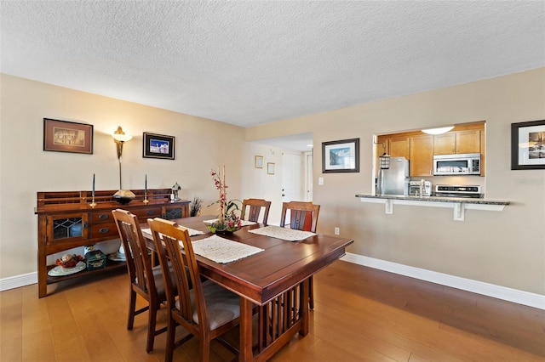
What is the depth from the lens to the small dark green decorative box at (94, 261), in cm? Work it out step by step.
Opposite edges: (84, 259), (106, 259)
True size parallel to the image plane: about 26.2 cm
Size in the image = 106 - 84 = 22 px
Focal length: about 230 px
Depth = focal length * true size / size in the image = 230 * 26.2 / 22 = 273.9 cm
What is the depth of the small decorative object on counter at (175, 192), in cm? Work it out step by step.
Opposite edges: (177, 182), (173, 201)
True size parallel to the image plane: about 31.1 cm
Size in the image = sqrt((177 - 173)^2 + (201 - 182)^2) = 19 px
Depth = focal length * true size / size in the image = 230 * 31.1 / 19 = 376.5 cm
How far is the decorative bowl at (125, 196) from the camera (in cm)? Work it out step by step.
Opposite edges: (112, 197), (135, 197)
True size parallel to the image plane: about 28.8 cm
Size in the image = 135 - 112 = 23 px
Depth = focal length * true size / size in the image = 230 * 28.8 / 23 = 288.0 cm
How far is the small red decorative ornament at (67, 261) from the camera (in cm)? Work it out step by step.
Opposite edges: (55, 262), (83, 259)
True size parallel to the image plane: about 31.5 cm
Size in the image = sqrt((83 - 55)^2 + (262 - 259)^2) = 28 px
Depth = focal length * true size / size in the image = 230 * 31.5 / 28 = 258.8 cm
